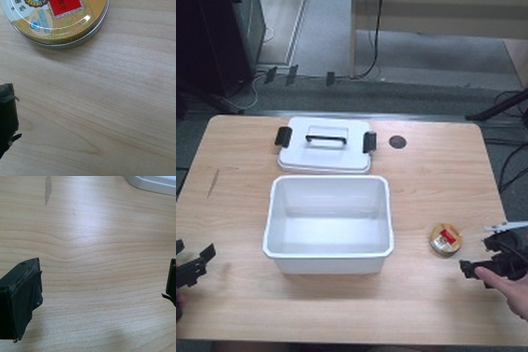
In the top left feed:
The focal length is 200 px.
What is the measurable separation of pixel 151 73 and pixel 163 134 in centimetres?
4.3

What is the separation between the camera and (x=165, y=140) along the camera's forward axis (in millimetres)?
137

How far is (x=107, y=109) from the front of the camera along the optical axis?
14.1 cm

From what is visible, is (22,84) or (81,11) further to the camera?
(22,84)

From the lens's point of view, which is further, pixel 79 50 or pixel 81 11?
pixel 79 50

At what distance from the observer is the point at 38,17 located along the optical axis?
0.125 m

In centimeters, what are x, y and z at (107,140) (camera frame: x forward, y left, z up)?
(13.9, -1.3, -3.6)

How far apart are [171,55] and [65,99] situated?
0.269 feet

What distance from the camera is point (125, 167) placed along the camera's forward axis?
136 millimetres

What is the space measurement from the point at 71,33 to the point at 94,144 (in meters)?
0.074

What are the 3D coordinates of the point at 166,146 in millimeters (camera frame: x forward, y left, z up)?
(136, -53, -40)

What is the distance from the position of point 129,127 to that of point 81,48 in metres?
0.065

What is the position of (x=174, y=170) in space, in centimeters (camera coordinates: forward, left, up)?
(13.5, -5.8, -5.5)

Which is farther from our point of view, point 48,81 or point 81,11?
point 48,81

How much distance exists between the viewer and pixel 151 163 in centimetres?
13.6

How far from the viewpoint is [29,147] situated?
0.141 metres

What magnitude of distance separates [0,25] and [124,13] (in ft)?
0.301

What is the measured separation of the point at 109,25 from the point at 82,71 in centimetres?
3.9

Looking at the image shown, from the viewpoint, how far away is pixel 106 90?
0.142m

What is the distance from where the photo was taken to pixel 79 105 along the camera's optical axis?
14.2cm

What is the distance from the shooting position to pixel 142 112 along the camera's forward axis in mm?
139
